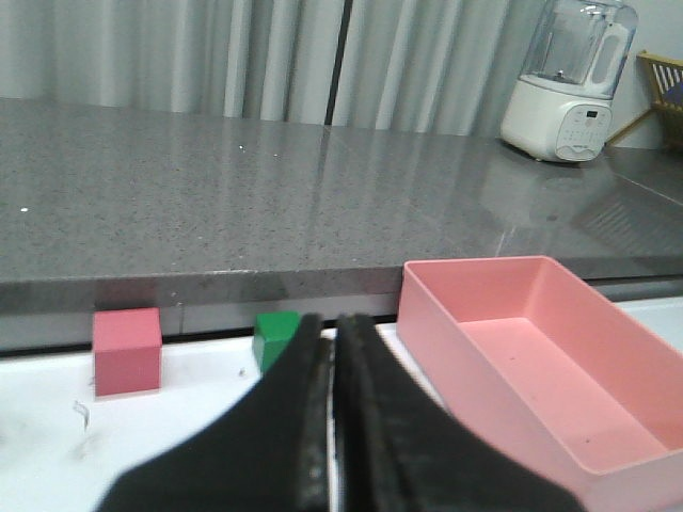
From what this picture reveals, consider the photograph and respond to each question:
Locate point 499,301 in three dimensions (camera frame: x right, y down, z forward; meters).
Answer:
(0.215, 0.094, 0.718)

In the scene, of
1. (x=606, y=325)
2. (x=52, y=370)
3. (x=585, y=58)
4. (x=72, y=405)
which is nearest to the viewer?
(x=72, y=405)

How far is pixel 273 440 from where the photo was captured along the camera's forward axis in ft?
0.23

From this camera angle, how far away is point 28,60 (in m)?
0.96

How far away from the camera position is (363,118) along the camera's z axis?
1251 mm

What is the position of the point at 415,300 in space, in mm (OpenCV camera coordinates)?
(87, 81, 623)

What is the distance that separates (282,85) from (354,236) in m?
0.56

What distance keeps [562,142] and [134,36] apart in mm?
948

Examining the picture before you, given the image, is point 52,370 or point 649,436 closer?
point 52,370

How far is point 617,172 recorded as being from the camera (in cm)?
131.4

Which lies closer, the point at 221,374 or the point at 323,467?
the point at 323,467

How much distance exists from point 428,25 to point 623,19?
420mm

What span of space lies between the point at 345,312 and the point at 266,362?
5.28 inches

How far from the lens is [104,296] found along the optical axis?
53.5 cm

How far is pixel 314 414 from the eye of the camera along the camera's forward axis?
80 mm

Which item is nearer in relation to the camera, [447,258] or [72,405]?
[72,405]

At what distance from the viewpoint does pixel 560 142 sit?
1220 mm

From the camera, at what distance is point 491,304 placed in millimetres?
715

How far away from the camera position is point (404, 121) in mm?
1296

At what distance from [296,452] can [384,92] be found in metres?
1.21

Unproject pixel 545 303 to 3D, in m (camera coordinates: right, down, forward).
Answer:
(0.286, 0.100, 0.740)

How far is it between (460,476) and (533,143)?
1.29 metres

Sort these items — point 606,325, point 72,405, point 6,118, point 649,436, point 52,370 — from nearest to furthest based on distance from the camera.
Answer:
point 72,405 → point 52,370 → point 649,436 → point 606,325 → point 6,118
